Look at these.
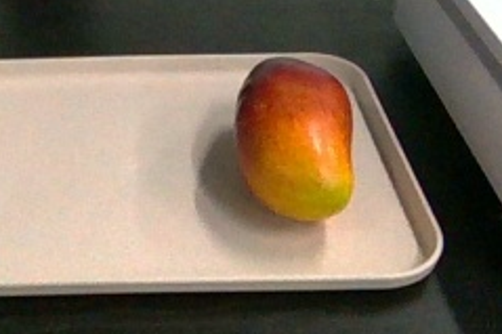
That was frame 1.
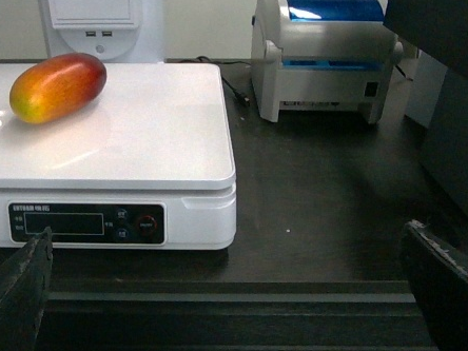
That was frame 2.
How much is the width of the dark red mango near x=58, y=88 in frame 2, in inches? 2.3
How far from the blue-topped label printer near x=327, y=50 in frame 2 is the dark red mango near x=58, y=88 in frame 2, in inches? 14.1
